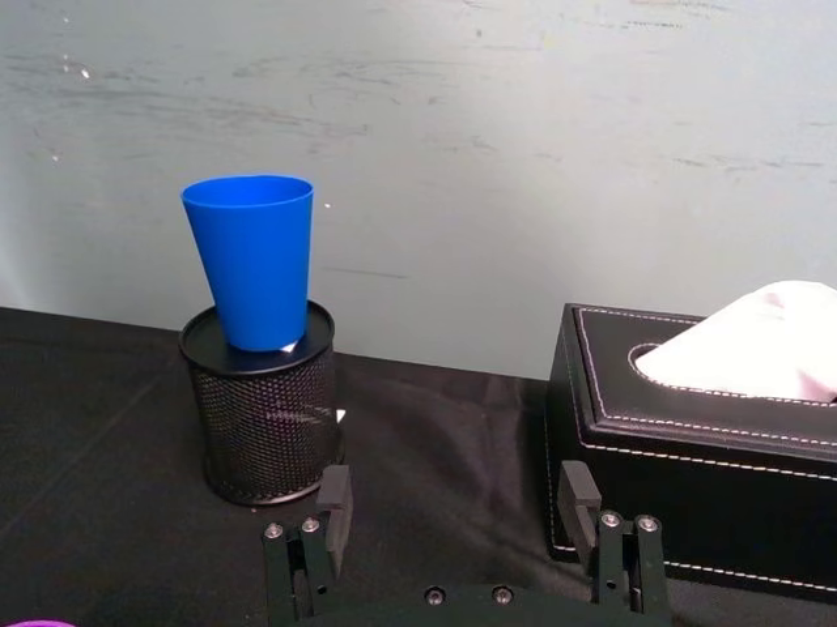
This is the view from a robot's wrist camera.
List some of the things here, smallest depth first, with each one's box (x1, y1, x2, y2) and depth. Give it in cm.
- blue plastic cup: [182, 175, 313, 351], 23.3 cm
- black leather tissue box: [544, 304, 837, 602], 23.6 cm
- white tissue: [636, 281, 837, 402], 26.4 cm
- black mesh pen holder: [180, 302, 343, 506], 27.5 cm

